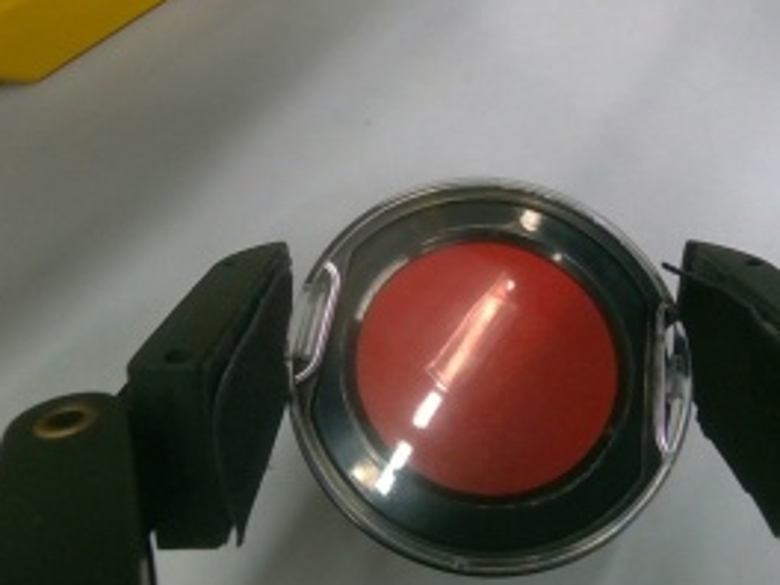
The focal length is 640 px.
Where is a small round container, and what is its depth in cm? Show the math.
Position in the image: (488, 347)
Edge pixels: (298, 388), (687, 368)
Size in the image = sqrt((687 - 298)**2 + (388 - 368)**2) = 390 px
True size ~ 5.1 cm
Depth = focal length * true size / size in the image = 640 * 5.1 / 390 = 8.4 cm
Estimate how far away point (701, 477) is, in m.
0.14
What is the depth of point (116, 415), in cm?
6.4
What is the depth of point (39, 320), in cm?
13.5
